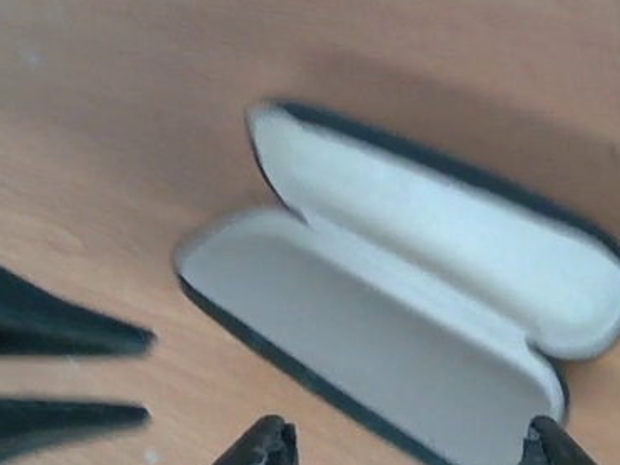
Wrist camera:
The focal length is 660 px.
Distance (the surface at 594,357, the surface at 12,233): 307 mm
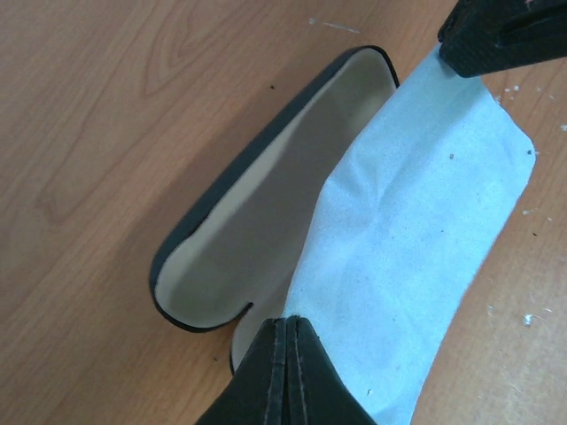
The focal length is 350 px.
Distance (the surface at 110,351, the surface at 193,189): 95 mm
